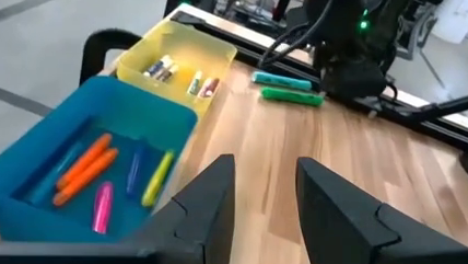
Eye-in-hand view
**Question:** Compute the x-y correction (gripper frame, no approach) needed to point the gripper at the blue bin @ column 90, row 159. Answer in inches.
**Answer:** Aligning the claw with the blue bin @ column 90, row 159 in the gripper's own frame takes 6.5 in to the left and 4.5 in down.

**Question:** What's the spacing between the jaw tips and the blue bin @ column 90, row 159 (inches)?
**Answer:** The Euclidean distance from the gripper fingertips to the blue bin @ column 90, row 159 is 12.1 in.

